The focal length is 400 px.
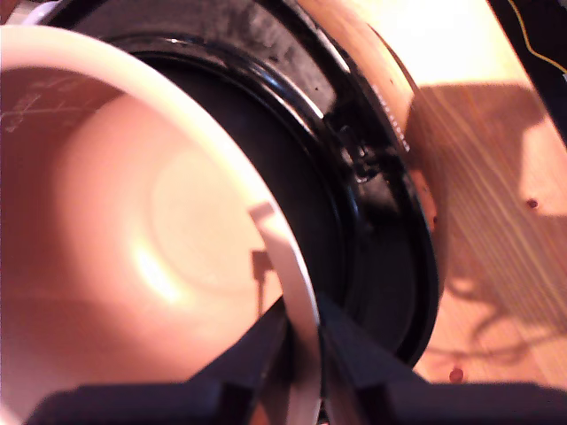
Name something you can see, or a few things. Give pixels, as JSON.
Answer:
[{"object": "pot", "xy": [134, 231]}]

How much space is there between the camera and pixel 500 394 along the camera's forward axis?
2.15 inches

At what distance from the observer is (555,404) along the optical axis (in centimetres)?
5.2
